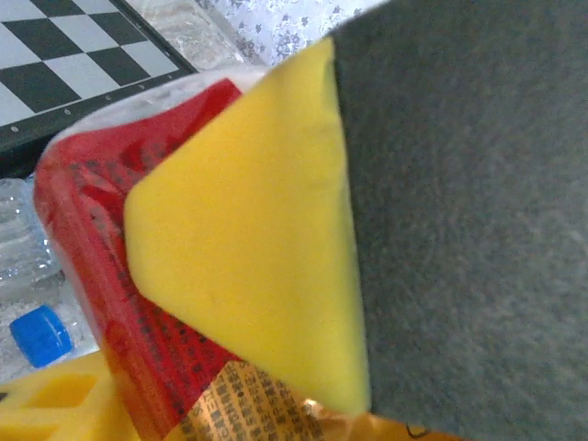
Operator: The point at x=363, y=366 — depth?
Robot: 33mm
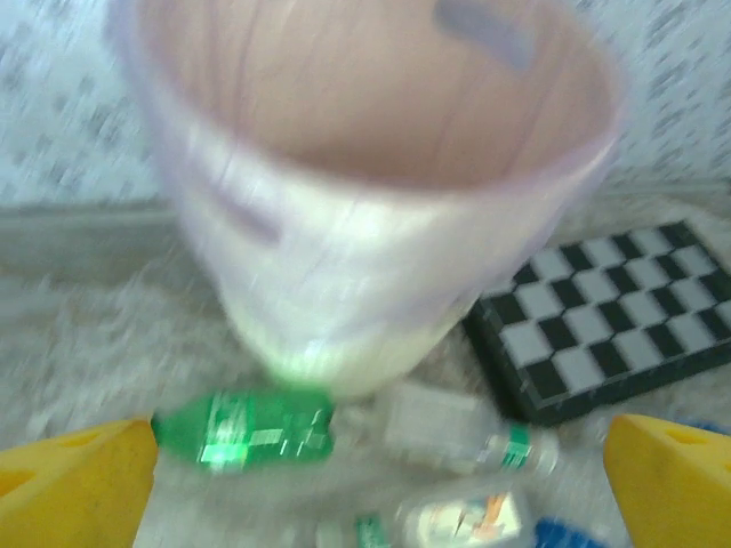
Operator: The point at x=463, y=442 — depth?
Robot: 370mm
